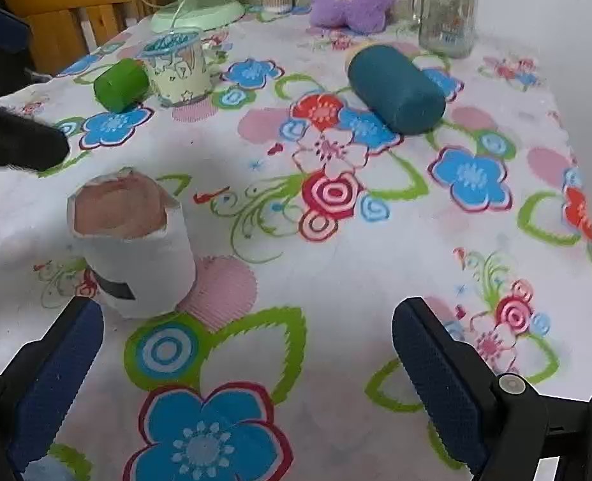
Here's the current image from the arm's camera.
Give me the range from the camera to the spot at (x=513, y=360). 21.2 centimeters
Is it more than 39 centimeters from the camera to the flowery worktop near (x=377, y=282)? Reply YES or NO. NO
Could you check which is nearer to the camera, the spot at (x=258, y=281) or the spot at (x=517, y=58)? the spot at (x=258, y=281)
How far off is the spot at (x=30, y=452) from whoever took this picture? 6.0 centimeters
